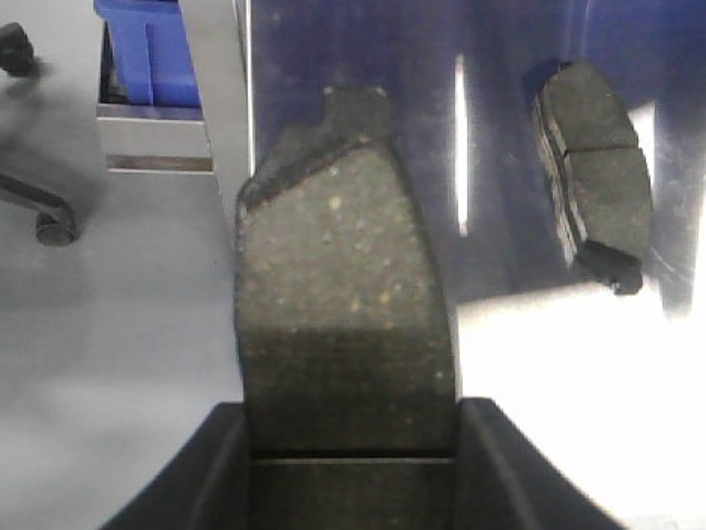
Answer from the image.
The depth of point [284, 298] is 12 cm.
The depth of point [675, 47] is 36 cm.
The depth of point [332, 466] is 12 cm.
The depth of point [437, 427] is 12 cm.
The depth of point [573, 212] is 31 cm.
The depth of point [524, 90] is 35 cm.
